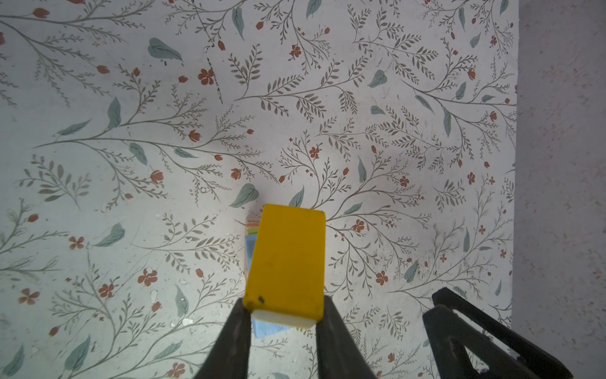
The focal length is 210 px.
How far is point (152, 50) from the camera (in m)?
0.214
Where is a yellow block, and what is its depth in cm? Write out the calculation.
Position in the image: (285, 286)
Opposite edges: (252, 260), (324, 271)
Span in pixels = √((324 − 252)² + (271 − 260)²) = 73 px
Physical span ≈ 2.9 cm
Depth = focal length × physical span ÷ span in pixels = 210 × 2.9 ÷ 73 = 8.3 cm
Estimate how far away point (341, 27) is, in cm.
27.0
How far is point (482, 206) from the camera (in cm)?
33.7
